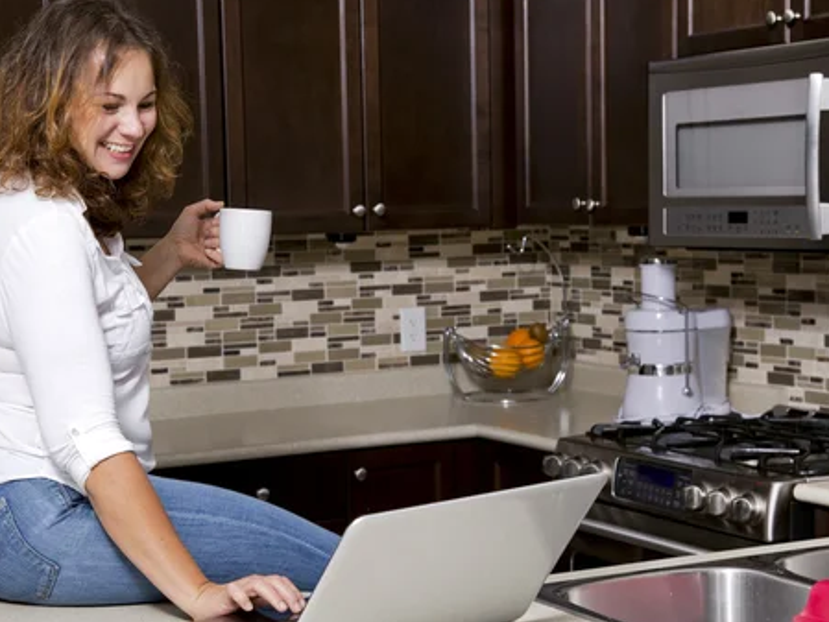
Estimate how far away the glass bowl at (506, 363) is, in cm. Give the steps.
Edges: (442, 363), (574, 354)
True span ≈ 37.0 cm
Apparent span = √((574 − 442)² + (363 − 354)²) = 132 px
Focal length ≈ 1550 px
Distance from the camera = focal length × true span ÷ apparent span = 1550 × 37.0 ÷ 132 = 434.5 cm
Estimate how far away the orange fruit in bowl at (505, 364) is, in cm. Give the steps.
Edges: (488, 362), (522, 362)
True span ≈ 9.2 cm
Apparent span = 522 − 488 = 34 px
Distance from the camera = focal length × true span ÷ apparent span = 1550 × 9.2 ÷ 34 = 419.4 cm
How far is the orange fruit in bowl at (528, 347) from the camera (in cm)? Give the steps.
Edges: (514, 329), (540, 364)
True span ≈ 12.2 cm
Apparent span = √((540 − 514)² + (364 − 329)²) = 44 px
Distance from the camera = focal length × true span ÷ apparent span = 1550 × 12.2 ÷ 44 = 429.8 cm
